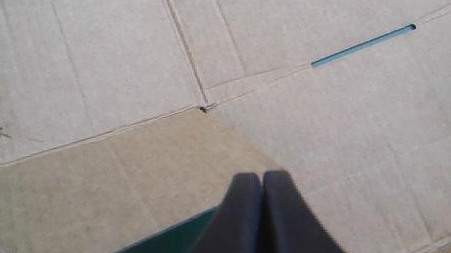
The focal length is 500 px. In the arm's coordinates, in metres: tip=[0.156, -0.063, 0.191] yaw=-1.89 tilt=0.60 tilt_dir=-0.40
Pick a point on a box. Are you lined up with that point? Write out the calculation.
Box: pixel (241, 42)
Going straight down, the gripper lands at: (247, 202)
Offset right in the image ≈ -0.001 m
Offset up in the image ≈ 0.080 m
Image right, in the arm's axes = (cos(yaw), sin(yaw)) = (cos(-1.89), sin(-1.89)) = (-0.314, -0.949)
Image up, in the arm's axes = (-sin(yaw), cos(yaw)) = (0.949, -0.314)
Move = offset right × image right + offset up × image up = -0.001 × (-0.314, -0.949) + 0.080 × (0.949, -0.314) = (0.076, -0.024) m
New position = tip + move = (0.156, -0.063) + (0.076, -0.024) = (0.232, -0.087) m
Distance to move = √(0.076² + (-0.024)²) = 0.080 m
Lined up (within 0.02 m)? 0.080 ≥ 0.02, so no
